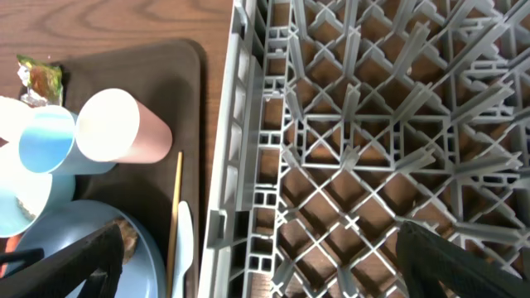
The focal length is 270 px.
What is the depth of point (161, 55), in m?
0.380
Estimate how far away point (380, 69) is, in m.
0.305
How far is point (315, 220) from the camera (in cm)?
29.1
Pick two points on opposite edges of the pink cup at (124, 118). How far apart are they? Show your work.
Actual span ≈ 7.2 cm
Opposite edges: (122, 161), (126, 92)
Span in pixels = √((126 − 122)² + (161 − 92)²) = 69 px
